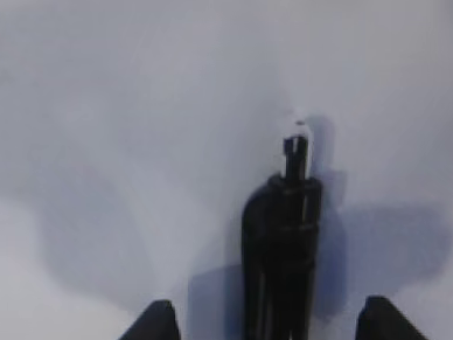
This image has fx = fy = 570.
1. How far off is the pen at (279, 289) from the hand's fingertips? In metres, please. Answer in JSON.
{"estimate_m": 0.007}
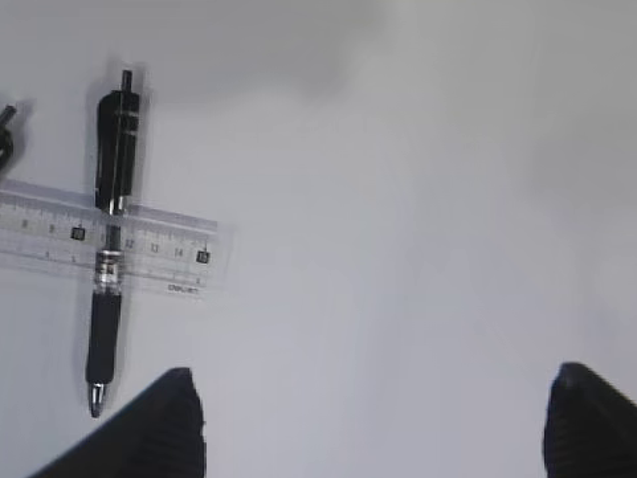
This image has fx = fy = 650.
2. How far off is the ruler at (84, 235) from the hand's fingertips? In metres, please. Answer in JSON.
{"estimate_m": 0.196}
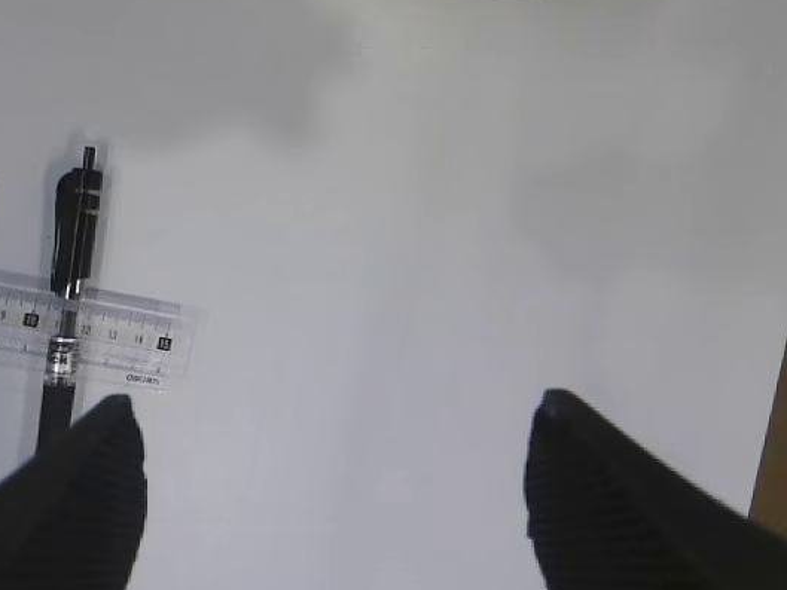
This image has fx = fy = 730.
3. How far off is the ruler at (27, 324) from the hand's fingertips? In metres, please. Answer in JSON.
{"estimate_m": 0.199}
